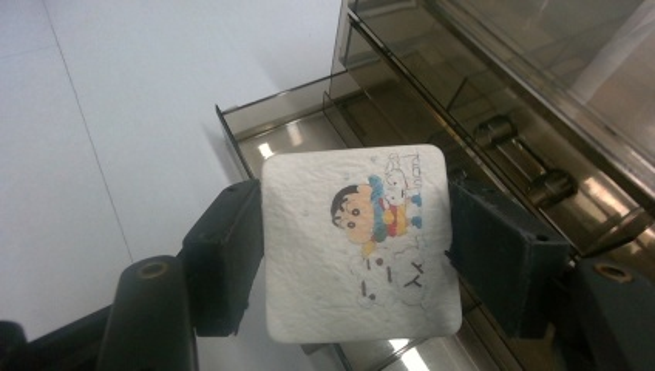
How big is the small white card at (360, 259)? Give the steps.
True size ≈ 4.8 cm
Edge pixels: (354, 150), (365, 339)
Apparent size = √((365 - 354)² + (339 - 150)²) = 189 px
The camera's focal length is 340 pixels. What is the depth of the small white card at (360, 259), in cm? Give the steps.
Distance from the camera = focal length × true size / apparent size = 340 × 4.8 / 189 = 8.6 cm
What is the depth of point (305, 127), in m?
0.21
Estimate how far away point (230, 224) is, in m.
0.07
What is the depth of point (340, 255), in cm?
8.5
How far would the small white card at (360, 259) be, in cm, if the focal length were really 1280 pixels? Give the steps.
Distance from the camera = focal length × true size / apparent size = 1280 × 4.8 / 189 = 32.5 cm
